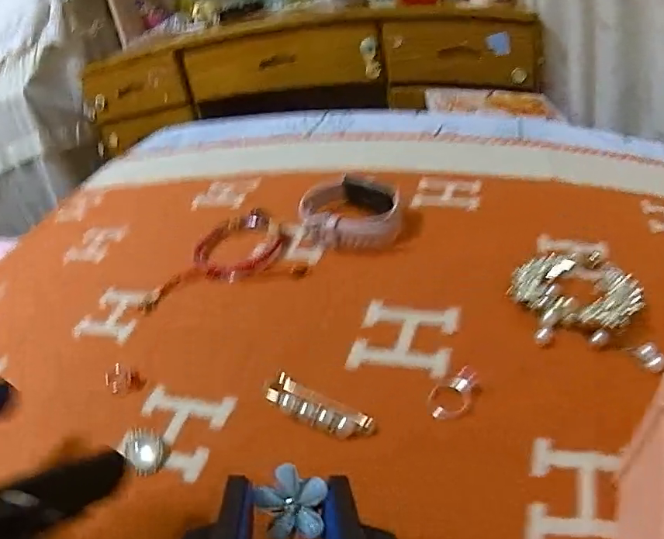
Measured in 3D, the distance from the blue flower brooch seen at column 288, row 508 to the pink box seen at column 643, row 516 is 107 mm.
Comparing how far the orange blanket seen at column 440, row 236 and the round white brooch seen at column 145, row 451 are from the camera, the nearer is the round white brooch.
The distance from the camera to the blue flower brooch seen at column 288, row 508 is 105 mm.
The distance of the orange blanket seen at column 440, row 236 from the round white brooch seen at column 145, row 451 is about 204 mm.
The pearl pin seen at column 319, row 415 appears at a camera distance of 187 mm.
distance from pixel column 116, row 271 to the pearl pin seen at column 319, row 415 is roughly 202 mm
